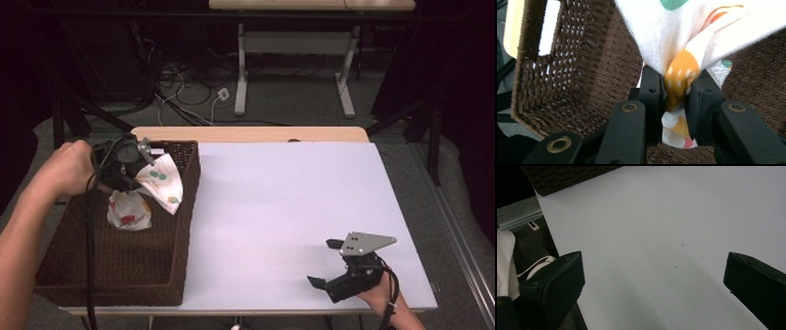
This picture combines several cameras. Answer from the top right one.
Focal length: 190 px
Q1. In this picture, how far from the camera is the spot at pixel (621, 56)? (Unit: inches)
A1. 12.7 inches

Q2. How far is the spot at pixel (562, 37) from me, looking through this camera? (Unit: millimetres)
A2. 294 millimetres

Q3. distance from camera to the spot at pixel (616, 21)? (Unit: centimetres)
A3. 30.9 centimetres

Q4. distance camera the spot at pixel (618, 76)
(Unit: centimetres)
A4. 33.2 centimetres

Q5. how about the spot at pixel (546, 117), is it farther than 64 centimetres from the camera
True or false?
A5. false

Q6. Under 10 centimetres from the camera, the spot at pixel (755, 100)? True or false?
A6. false

